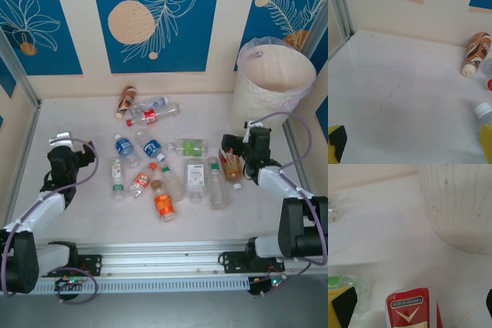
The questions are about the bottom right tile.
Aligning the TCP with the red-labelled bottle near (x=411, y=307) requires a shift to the left.
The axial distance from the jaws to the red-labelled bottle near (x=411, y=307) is 3.4cm.
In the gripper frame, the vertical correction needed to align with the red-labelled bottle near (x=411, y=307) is 5.7cm down.
